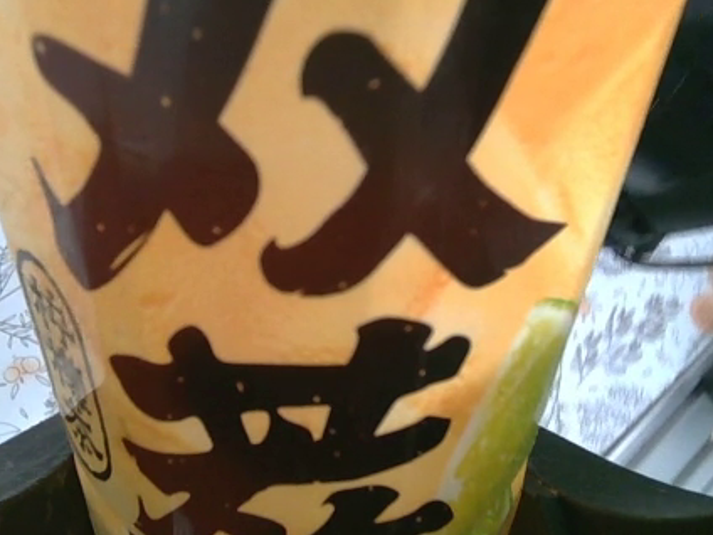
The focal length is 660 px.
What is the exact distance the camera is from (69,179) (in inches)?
2.00

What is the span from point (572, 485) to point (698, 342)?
0.464 m

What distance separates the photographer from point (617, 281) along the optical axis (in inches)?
18.95

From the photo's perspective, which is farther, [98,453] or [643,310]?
[643,310]

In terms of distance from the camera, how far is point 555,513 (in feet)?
0.239

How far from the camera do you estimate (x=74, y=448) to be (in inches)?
2.98

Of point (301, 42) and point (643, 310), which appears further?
point (643, 310)

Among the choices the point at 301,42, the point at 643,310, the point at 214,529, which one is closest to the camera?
the point at 301,42

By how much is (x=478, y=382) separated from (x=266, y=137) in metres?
0.032

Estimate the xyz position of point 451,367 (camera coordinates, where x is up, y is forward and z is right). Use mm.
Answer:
(-9, 62, 9)

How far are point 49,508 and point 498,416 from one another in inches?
2.02

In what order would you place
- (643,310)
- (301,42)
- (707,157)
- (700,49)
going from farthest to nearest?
(643,310) > (707,157) > (700,49) > (301,42)

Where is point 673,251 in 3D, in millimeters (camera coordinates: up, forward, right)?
(11, 504, 230)

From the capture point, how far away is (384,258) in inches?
2.12

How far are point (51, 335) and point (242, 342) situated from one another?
0.023 meters

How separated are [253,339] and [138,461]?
0.071ft

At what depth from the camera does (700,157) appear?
21.1cm

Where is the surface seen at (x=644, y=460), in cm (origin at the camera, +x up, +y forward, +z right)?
(-12.6, 44.3, 18.6)

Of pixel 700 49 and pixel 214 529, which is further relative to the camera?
pixel 700 49

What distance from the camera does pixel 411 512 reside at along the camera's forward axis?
2.80 inches

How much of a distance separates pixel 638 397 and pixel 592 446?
5.1 centimetres

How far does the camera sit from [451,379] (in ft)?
0.207

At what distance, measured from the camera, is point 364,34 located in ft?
0.147
